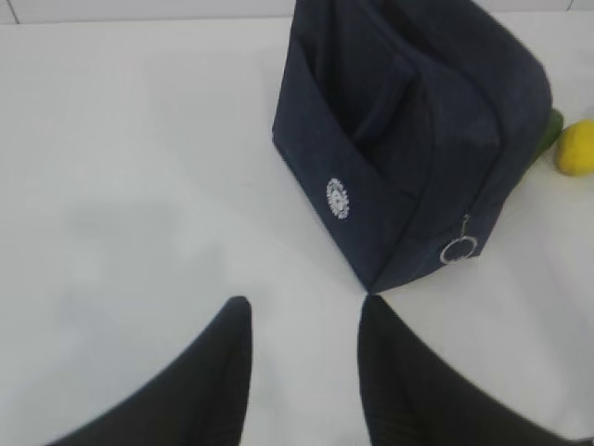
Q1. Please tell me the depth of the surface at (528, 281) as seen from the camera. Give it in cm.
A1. The camera is 42.8 centimeters from the surface at (528, 281).

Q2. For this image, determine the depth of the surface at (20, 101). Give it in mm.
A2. 535 millimeters, roughly.

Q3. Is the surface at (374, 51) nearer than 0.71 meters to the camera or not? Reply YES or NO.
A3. YES

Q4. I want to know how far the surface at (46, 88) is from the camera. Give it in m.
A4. 0.551 meters.

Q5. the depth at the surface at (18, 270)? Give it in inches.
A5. It's about 15.9 inches away.

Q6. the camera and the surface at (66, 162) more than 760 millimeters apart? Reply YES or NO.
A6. NO

